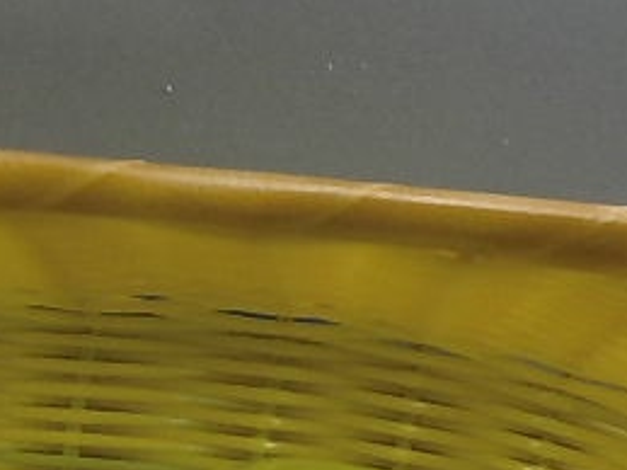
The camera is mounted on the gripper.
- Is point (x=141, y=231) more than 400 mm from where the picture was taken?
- No.
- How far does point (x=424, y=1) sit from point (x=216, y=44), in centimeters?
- Roughly 5 cm.
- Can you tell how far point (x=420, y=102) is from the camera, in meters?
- That's 0.26 m.
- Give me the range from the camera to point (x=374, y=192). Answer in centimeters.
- I'd say 19 cm.
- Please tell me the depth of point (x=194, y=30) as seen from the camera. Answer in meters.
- That's 0.27 m.
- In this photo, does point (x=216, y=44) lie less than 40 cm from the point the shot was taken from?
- Yes.
